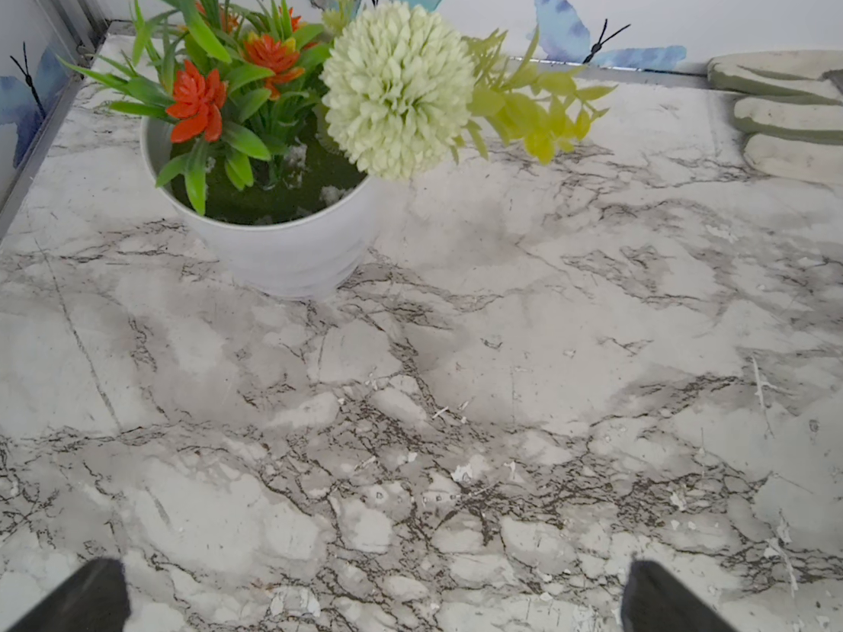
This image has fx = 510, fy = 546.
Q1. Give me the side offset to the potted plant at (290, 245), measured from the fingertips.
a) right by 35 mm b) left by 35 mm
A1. b) left by 35 mm

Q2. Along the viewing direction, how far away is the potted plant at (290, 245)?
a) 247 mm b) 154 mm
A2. a) 247 mm

